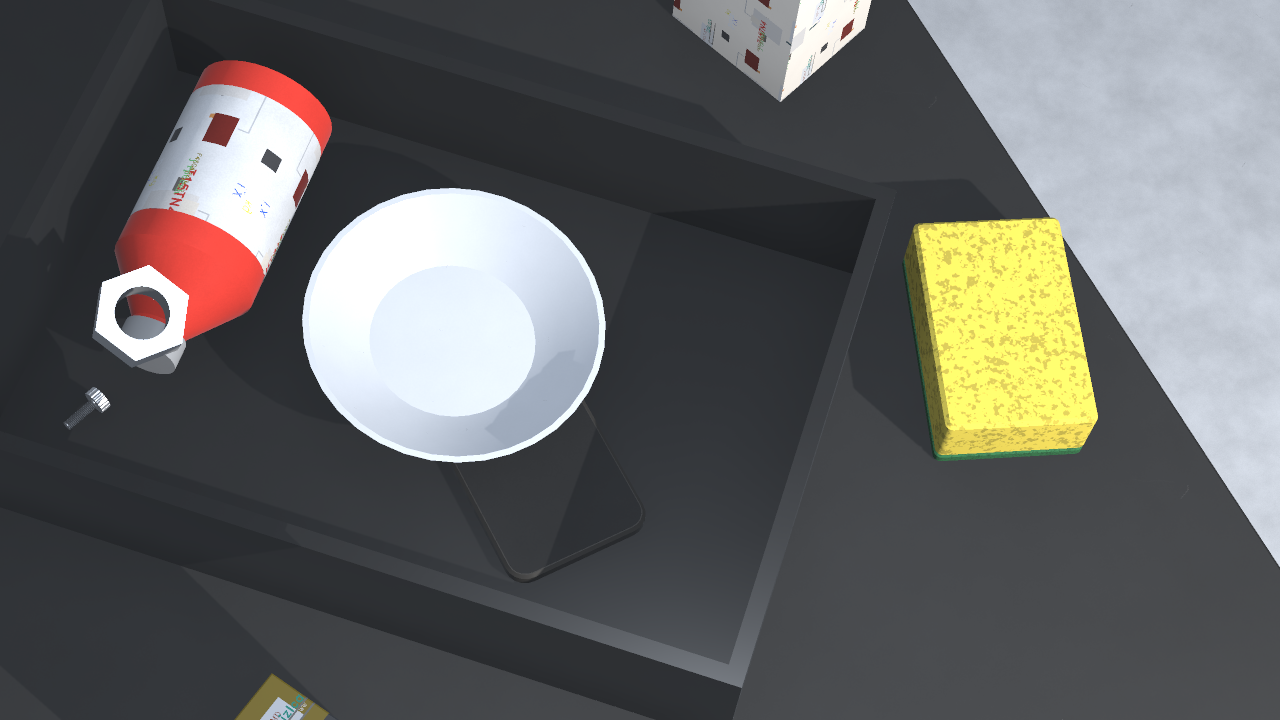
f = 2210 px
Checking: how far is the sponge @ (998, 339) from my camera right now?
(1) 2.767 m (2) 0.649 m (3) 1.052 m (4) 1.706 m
(3)
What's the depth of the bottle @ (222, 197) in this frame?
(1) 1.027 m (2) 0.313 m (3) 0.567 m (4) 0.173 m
(1)
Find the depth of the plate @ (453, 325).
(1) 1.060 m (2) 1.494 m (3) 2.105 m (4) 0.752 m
(1)
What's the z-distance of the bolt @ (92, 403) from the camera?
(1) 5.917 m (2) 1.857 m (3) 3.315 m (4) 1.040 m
(4)
